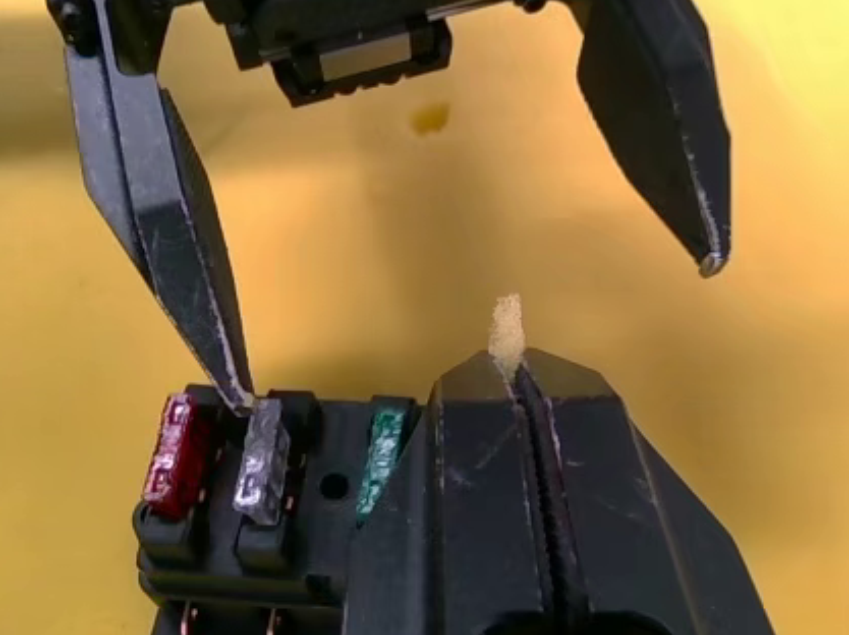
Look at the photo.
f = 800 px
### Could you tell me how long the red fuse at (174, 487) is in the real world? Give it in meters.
0.020

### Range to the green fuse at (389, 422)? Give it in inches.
5.4

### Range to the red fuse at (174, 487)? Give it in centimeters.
12.7

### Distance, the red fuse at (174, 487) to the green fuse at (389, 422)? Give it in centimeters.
3.6

